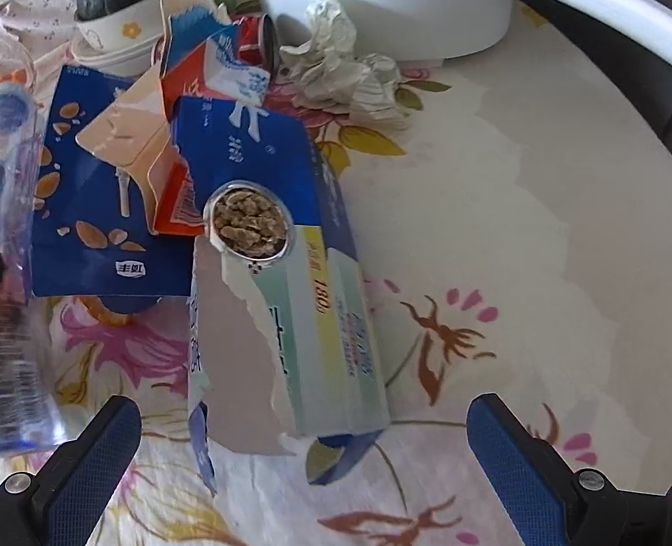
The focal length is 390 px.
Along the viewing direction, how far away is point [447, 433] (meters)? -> Point [447, 433] sits about 0.148 m away.
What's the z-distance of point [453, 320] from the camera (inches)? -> It's 6.7 in away.
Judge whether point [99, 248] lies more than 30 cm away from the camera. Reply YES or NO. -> NO
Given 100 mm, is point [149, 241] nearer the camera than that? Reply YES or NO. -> NO
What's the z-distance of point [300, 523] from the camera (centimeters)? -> That's 13.6 cm.
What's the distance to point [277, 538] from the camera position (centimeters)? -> Its depth is about 13.3 cm.
